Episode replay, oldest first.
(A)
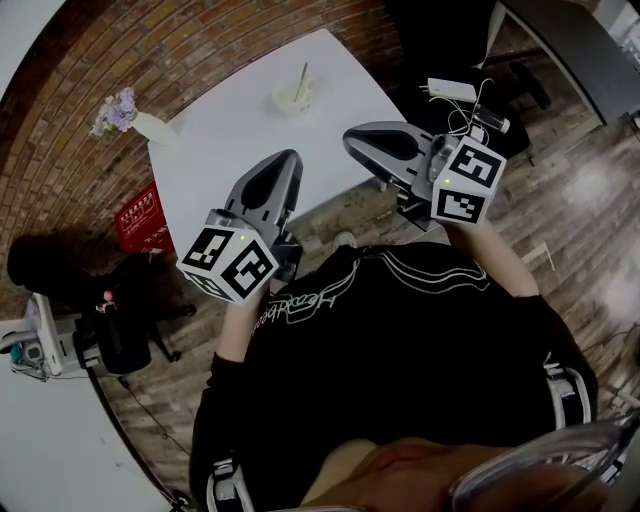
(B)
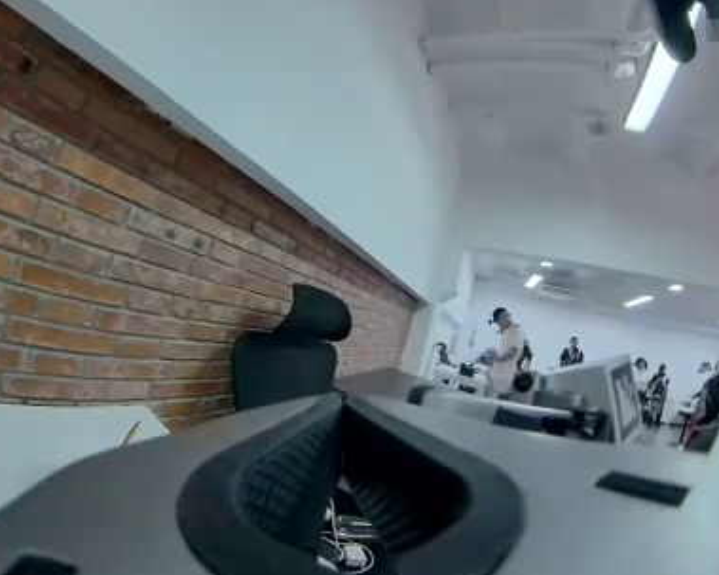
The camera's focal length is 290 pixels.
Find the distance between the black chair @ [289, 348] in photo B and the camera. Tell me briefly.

98.0 cm.

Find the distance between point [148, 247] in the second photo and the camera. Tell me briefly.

The camera is 58.4 cm from point [148, 247] in the second photo.

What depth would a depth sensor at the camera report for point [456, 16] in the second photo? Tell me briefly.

141.3 cm, roughly.

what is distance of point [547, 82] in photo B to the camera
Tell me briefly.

Approximately 170.8 cm.

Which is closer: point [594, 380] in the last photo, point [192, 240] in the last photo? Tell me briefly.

I'd say point [594, 380] in the last photo.

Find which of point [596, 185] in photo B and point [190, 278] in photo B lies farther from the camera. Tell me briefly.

I think point [596, 185] in photo B.

